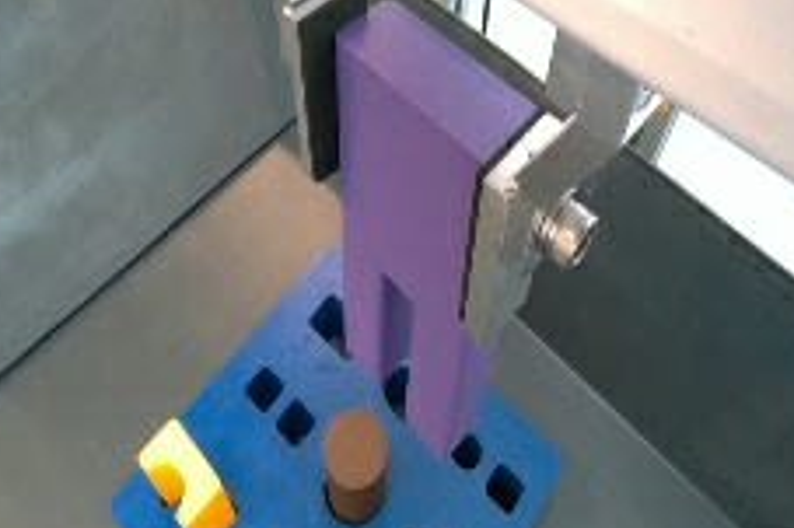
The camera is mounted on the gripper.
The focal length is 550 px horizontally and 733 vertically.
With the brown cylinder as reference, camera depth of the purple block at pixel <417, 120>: closer.
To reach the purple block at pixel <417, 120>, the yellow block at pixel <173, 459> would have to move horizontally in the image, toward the right.
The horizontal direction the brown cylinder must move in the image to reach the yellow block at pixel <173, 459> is left.
